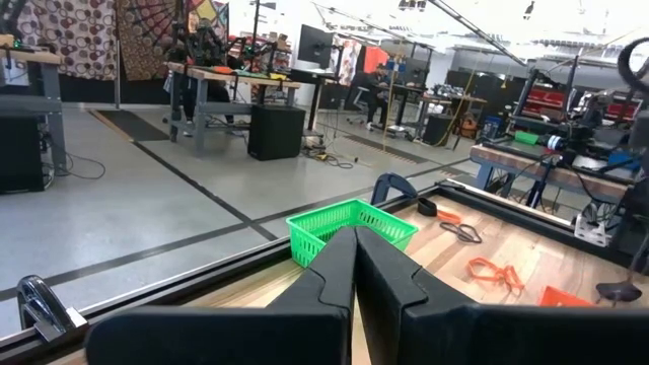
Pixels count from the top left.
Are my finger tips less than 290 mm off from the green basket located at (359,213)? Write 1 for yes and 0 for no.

0

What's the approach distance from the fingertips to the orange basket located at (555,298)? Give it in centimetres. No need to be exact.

20 cm

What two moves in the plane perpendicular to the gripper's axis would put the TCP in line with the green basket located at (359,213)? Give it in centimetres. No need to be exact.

4 cm right / 16 cm down

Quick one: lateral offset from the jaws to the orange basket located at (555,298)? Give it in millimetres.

240 mm right

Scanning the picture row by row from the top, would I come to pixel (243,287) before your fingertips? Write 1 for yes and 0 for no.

0

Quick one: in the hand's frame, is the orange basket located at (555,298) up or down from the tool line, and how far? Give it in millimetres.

184 mm down

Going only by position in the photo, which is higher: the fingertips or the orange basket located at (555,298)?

the fingertips

